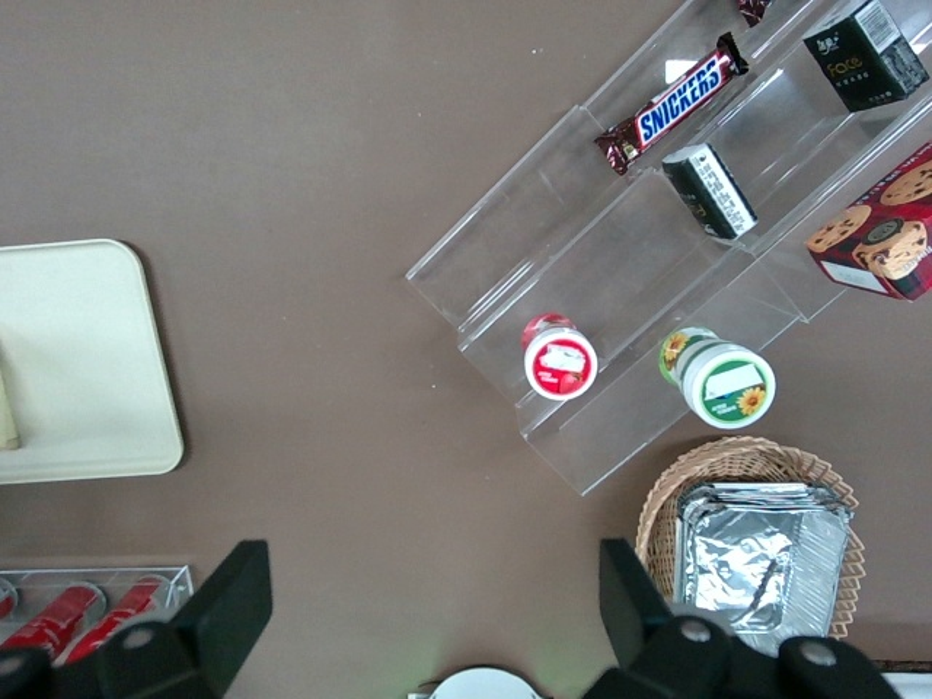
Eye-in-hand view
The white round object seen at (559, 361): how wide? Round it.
2 inches
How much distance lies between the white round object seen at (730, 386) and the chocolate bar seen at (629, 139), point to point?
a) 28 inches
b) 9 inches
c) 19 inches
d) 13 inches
b)
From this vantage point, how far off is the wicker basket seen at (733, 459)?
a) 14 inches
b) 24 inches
b)
